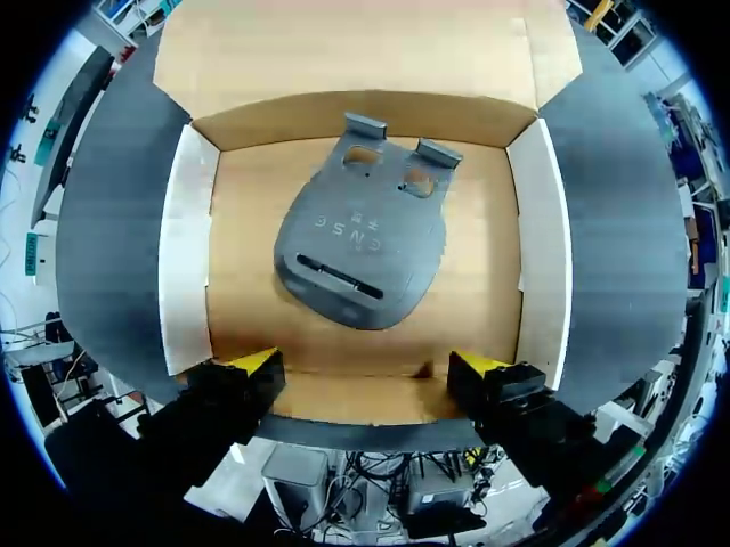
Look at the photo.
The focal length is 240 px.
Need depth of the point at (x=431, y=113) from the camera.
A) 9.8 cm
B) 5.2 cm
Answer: A
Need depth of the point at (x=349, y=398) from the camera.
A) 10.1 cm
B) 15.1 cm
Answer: A
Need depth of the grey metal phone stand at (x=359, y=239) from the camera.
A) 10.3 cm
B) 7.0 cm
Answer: A
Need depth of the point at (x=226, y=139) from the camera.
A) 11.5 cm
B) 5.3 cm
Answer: A
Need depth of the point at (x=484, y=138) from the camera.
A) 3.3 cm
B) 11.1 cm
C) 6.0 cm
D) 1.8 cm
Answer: B
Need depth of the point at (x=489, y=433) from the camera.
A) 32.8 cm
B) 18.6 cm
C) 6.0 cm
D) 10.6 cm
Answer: C
